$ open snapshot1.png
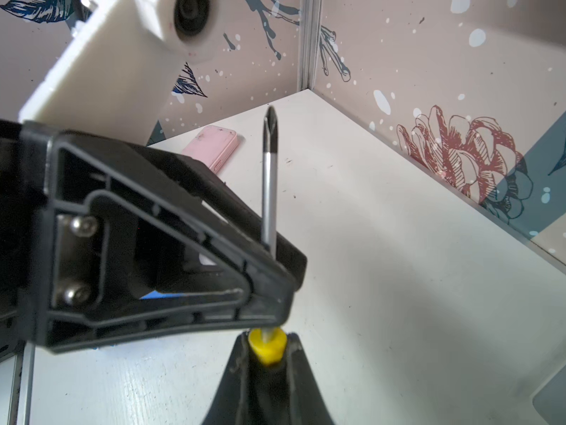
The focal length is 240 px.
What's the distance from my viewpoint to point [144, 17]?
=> I'd say 8.2 centimeters.
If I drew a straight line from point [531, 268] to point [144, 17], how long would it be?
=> Straight line: 53.8 centimeters.
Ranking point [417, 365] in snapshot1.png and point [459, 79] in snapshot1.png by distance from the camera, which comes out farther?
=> The more distant is point [459, 79] in snapshot1.png.
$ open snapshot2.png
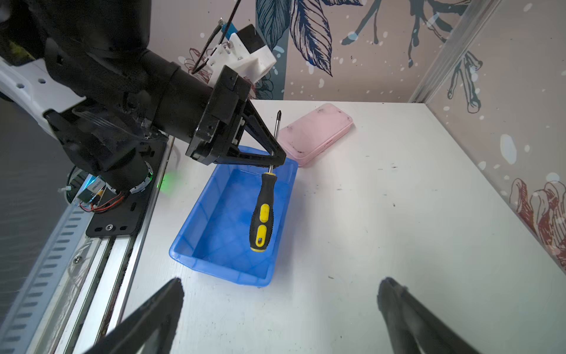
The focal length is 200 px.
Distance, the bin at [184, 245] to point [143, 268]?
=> About 8.0 centimeters, straight-line.
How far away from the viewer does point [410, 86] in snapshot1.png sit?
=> Looks like 51.3 centimeters.
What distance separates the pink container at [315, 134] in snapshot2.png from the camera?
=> 44.4 centimeters.
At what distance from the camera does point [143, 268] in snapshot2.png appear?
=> Roughly 29.0 centimeters from the viewpoint.
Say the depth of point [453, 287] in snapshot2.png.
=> The camera is 31.5 centimeters from point [453, 287] in snapshot2.png.
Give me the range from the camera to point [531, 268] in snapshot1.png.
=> 38.5 centimeters or so.
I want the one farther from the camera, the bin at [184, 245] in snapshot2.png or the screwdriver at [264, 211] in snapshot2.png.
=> The bin is the farther one.
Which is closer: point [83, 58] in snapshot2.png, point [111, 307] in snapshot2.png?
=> Going with point [83, 58] in snapshot2.png.
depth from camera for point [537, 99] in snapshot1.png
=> Maybe 37.3 centimeters.
